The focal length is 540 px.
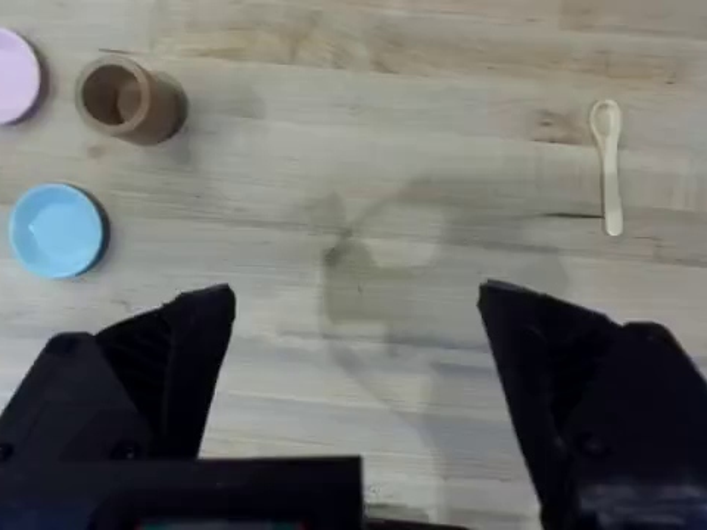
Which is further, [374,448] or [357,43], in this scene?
[374,448]

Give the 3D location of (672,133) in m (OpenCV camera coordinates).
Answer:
(0.262, -0.109, 0.442)

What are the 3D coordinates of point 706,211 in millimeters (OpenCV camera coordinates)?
(293, -45, 446)

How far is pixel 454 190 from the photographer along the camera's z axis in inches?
17.66

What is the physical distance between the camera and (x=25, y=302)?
18.23 inches

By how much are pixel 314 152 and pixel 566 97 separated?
0.695 ft

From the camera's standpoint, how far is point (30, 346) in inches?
18.35

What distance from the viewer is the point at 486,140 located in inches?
17.50

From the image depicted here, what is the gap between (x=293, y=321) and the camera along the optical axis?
1.510 ft

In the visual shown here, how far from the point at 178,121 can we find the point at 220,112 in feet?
0.113

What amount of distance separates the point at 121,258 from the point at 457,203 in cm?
28.8

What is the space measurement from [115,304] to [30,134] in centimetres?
15.9

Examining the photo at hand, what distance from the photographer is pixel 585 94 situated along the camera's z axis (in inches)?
17.33

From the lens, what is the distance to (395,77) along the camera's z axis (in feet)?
1.448

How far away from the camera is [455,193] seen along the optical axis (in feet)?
1.472

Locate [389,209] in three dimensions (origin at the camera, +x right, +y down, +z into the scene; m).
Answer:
(0.030, -0.046, 0.451)

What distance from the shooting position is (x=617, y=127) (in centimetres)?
44.1

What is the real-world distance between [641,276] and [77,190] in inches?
18.67

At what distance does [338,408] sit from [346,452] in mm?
40
